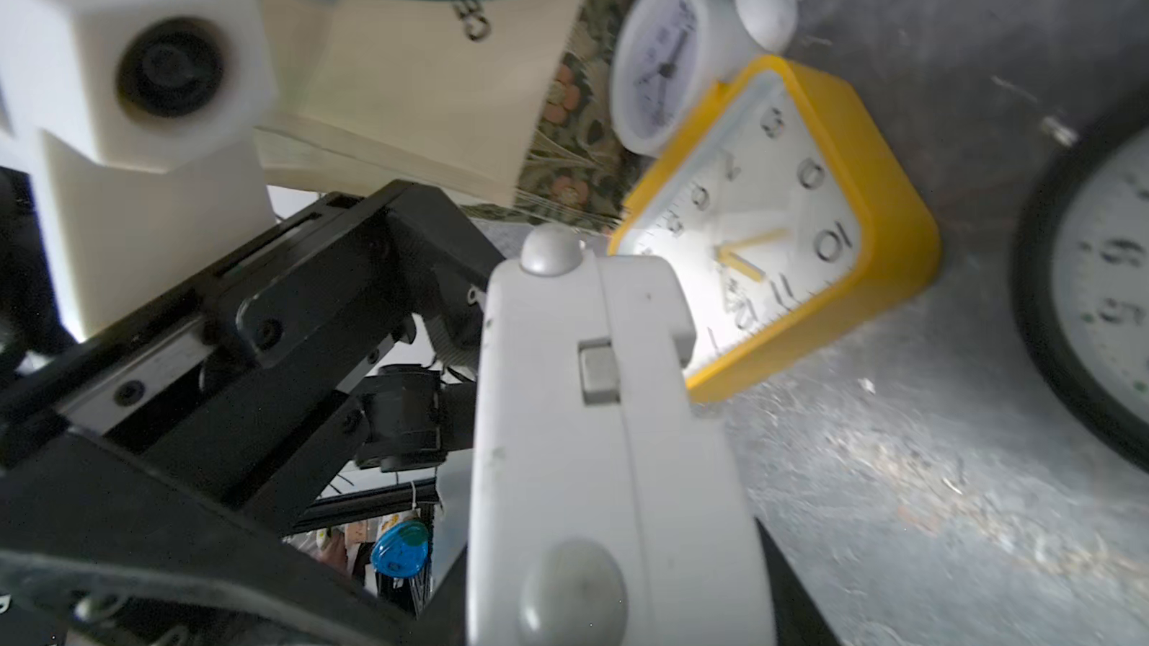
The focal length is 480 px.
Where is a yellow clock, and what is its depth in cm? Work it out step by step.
Pixel: (784, 216)
Edge pixels: (697, 105), (830, 340)
Size in pixels = √((830 − 697)² + (340 − 105)²) = 270 px
True size ≈ 11.1 cm
Distance = focal length × true size / size in pixels = 480 × 11.1 / 270 = 19.7 cm
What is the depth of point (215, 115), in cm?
10.6
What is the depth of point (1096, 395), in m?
0.102
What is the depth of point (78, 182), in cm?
10.1
